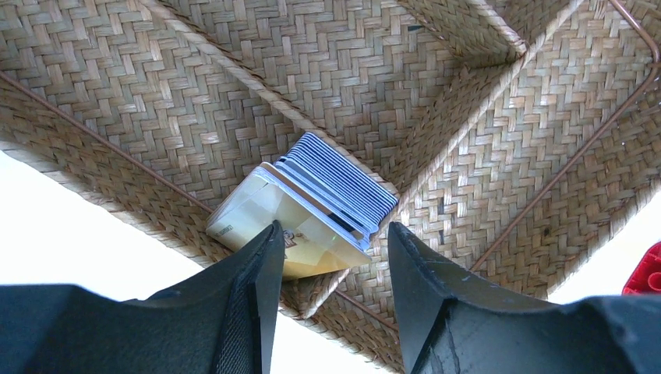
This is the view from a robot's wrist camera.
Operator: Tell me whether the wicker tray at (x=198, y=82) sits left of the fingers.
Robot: Yep.
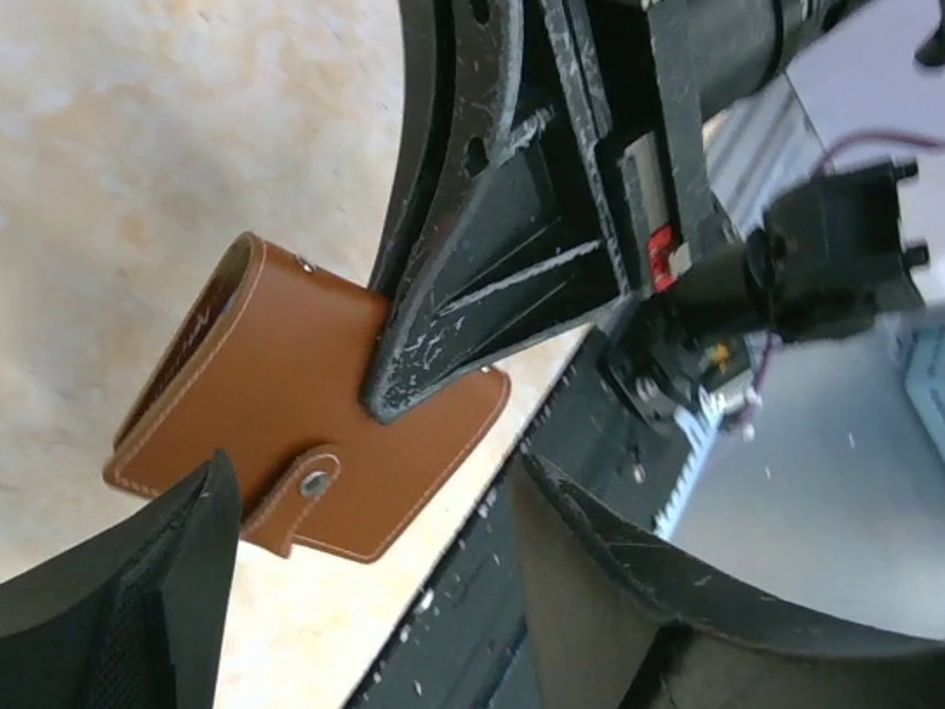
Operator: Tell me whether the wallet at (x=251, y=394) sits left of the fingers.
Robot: Yep.
